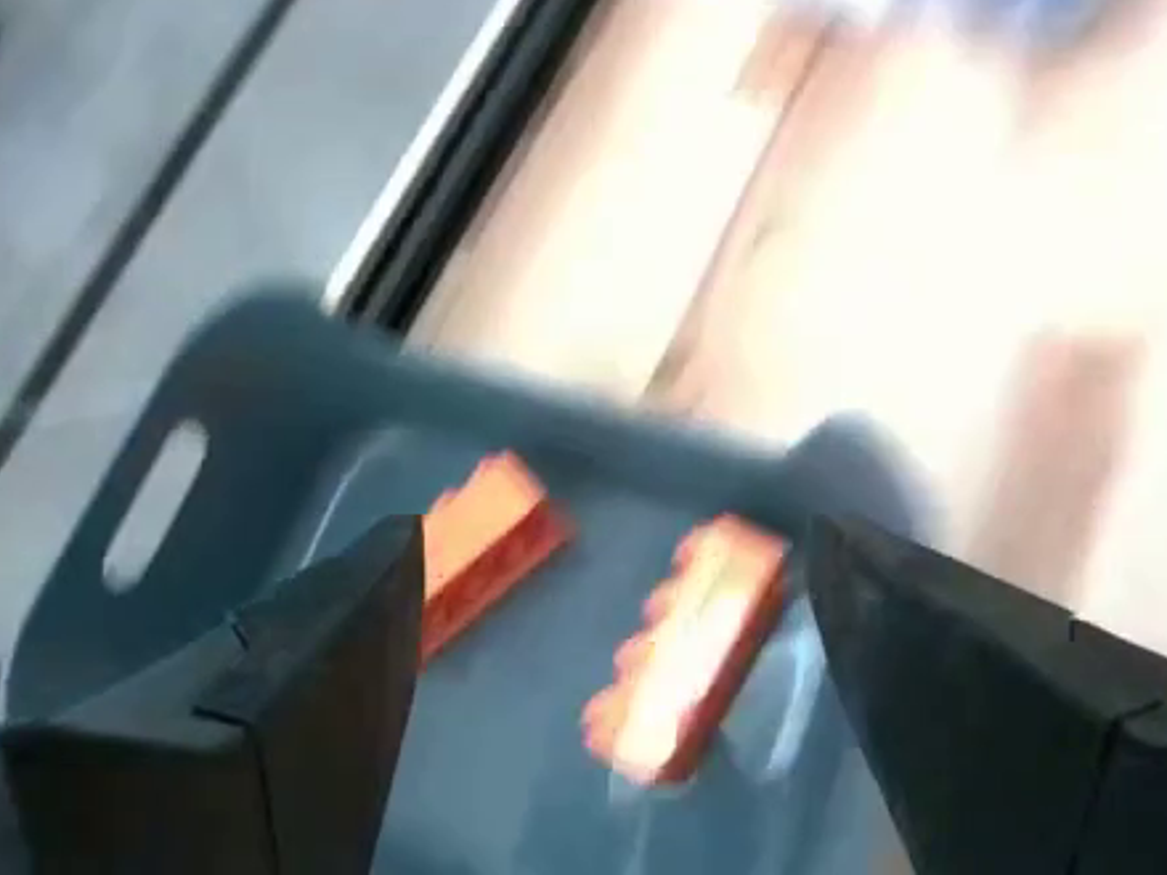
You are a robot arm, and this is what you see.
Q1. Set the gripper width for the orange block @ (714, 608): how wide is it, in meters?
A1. 0.028

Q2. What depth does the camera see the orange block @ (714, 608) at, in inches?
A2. 8.4

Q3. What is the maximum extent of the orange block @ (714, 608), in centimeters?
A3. 6.9

